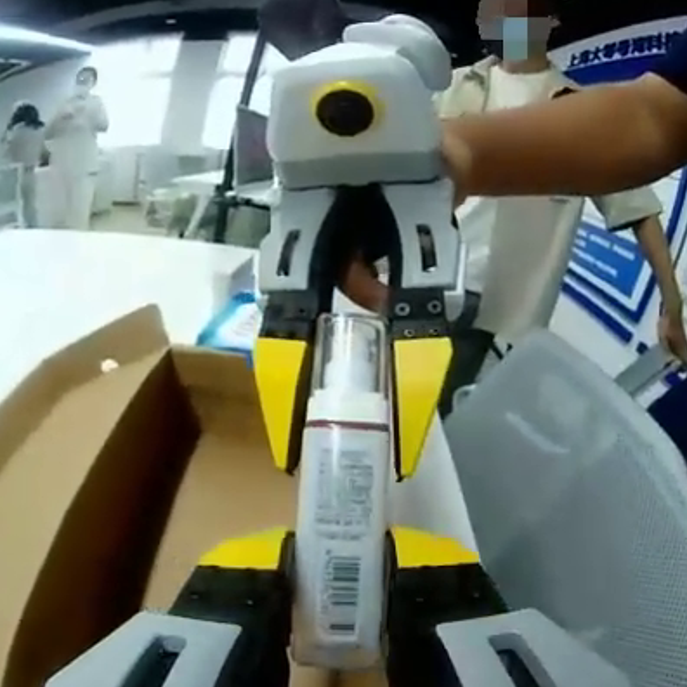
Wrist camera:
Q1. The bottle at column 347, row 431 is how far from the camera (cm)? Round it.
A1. 11 centimeters or so.

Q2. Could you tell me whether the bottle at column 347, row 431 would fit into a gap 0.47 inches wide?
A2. No.

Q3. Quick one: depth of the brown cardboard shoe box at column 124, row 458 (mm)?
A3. Close to 197 millimeters.

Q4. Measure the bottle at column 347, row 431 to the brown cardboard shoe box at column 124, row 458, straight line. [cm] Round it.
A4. My estimate is 17 centimeters.

